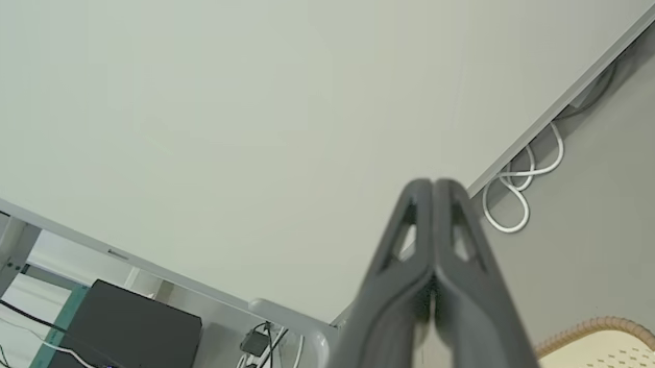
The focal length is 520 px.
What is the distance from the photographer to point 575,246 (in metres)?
0.676

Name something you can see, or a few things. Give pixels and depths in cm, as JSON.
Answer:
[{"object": "black box", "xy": [118, 350], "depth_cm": 210.4}]

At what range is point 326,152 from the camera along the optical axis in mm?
825

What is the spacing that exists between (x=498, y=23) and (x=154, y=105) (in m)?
0.505

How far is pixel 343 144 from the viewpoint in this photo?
81.3cm

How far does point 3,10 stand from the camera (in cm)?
72.4

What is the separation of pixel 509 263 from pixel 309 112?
0.393 metres

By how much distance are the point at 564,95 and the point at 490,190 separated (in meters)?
0.247

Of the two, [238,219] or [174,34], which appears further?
[238,219]

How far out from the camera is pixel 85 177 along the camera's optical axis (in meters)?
0.882

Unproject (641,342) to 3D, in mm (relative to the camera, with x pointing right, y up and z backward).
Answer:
(265, -138, -393)

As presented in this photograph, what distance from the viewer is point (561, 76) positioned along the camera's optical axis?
2.349ft

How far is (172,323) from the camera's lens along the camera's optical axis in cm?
236.5

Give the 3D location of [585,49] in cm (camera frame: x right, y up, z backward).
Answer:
(37.4, 19.9, -68.7)

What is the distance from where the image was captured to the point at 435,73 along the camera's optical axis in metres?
0.731

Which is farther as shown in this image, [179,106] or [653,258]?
[179,106]

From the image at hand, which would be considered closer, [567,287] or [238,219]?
[567,287]

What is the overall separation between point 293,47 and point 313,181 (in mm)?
233
